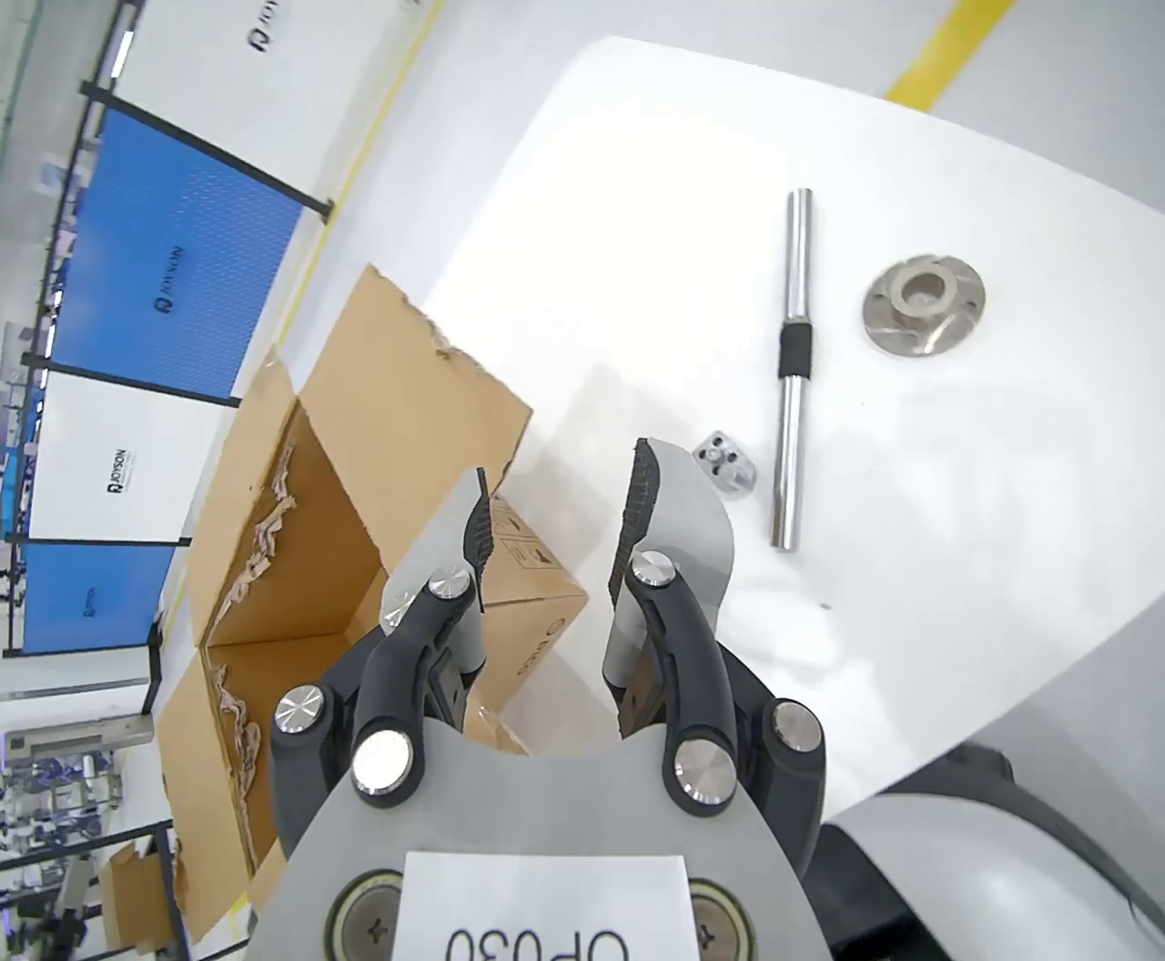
Q: What's the minimum gripper opening that fits around the round flange seen at (924, 307)?
A: Something like 0.058 m.
Q: Tell me which of the small metal block seen at (724, 464) and the round flange seen at (924, 307) is more distant from the lens.
A: It would be the small metal block.
Q: Please tell me the depth of the metal rod seen at (792, 298) as seen from the camera.
A: Its depth is about 0.261 m.
